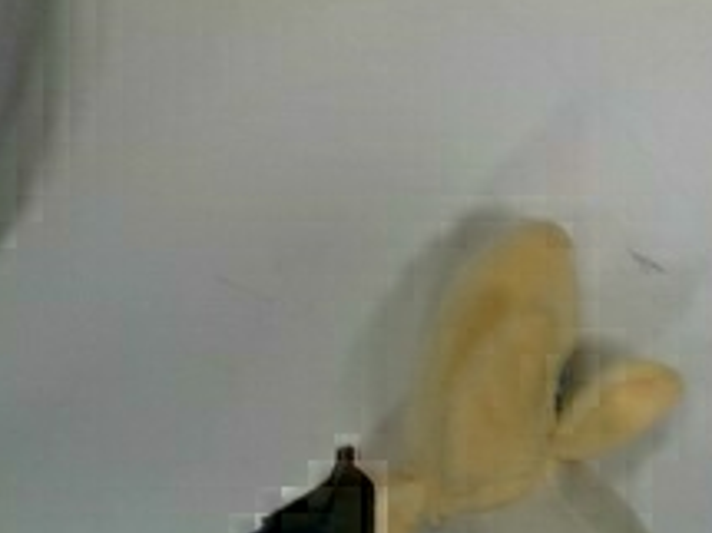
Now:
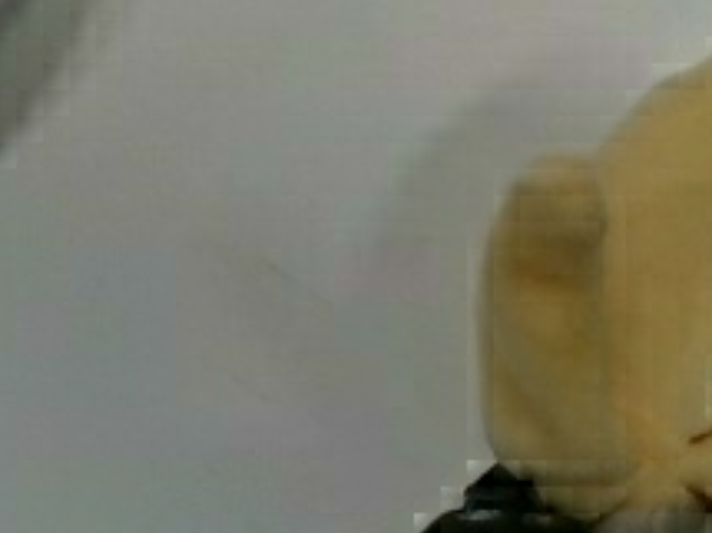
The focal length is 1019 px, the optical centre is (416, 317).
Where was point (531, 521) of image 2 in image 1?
on the gripper
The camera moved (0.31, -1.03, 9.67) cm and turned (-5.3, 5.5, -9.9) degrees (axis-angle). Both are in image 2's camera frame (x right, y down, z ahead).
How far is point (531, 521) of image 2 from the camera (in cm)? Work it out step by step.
Match in image 1: it moves with the camera, so can't triangulate
Depth by eye ≈ 13.6 cm
